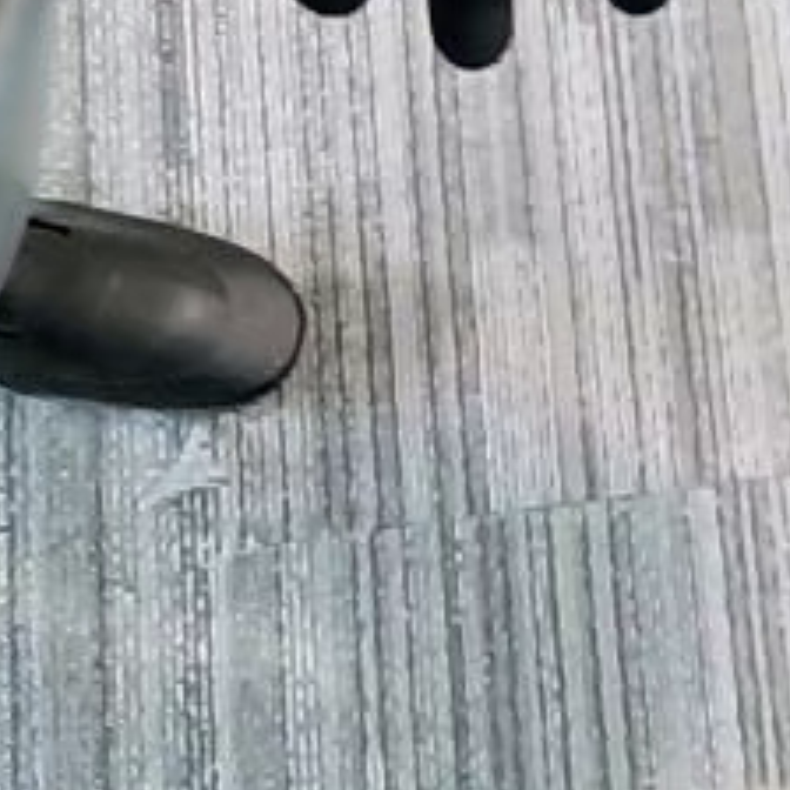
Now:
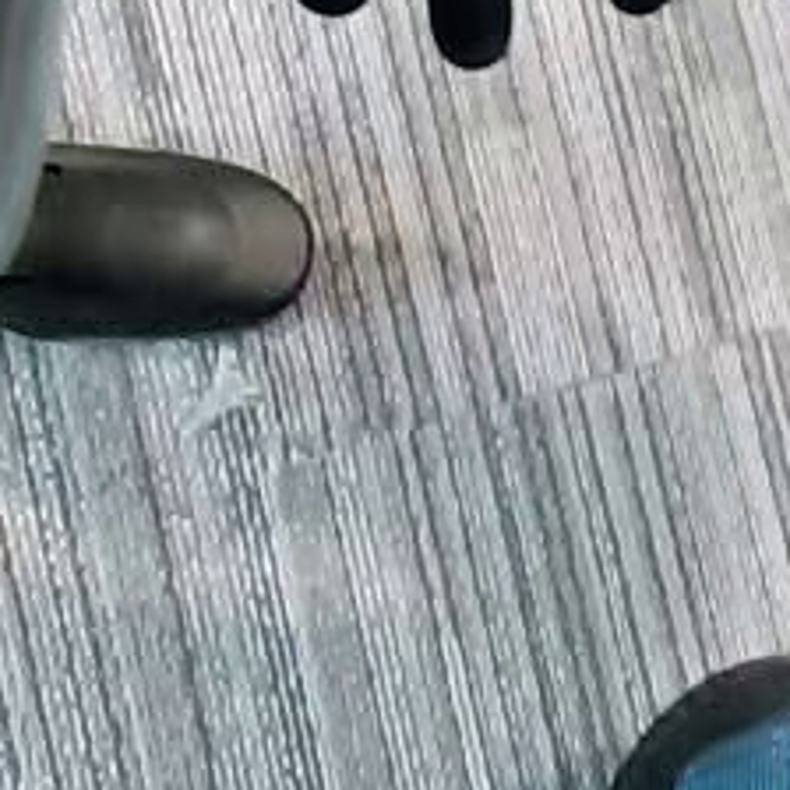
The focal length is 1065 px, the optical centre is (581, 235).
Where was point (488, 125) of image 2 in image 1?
[497, 236]
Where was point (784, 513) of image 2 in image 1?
[741, 671]
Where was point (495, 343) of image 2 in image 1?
[470, 456]
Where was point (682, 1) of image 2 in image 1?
[705, 139]
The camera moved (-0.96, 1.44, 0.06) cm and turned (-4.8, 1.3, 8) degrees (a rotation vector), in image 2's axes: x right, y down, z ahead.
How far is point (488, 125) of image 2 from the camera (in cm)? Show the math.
In image 1: (497, 236)
Lens distortion: small
Without the rotation = (497, 236) rotated by (4.8, -1.3, -8) degrees = (467, 160)
Shift in y = 160 - 125 = 35 px
Pixels from centre = 160 - 235 = -75 px
Depth = (focal length * move down - pixels from centre * move ahead) / shift = (1065 * 1.44 - (-75) * 0.06) / 35 = (1533.6 - (-4.5)) / 35 = 1538.1 / 35 = 43.9 cm
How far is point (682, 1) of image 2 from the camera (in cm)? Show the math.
In image 1: (705, 139)
Lens distortion: small
Without the rotation = (705, 139) rotated by (4.8, -1.3, -8) degrees = (661, 34)
Shift in y = 34 - 1 = 33 px
Pixels from centre = 34 - 235 = -201 px
Depth = (focal length * move down - pixels from centre * move ahead) / shift = (1065 * 1.44 - (-201) * 0.06) / 33 = (1533.6 - (-12.06)) / 33 = 1545.66 / 33 = 46.8 cm
